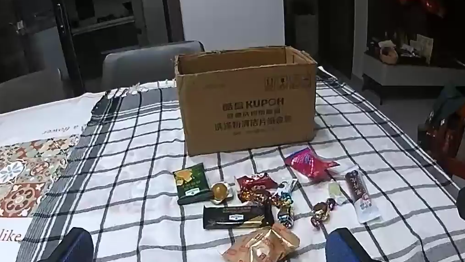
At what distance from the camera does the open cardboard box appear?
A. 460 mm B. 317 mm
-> A.
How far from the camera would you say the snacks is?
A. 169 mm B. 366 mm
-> B.
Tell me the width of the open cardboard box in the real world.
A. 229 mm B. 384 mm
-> A.
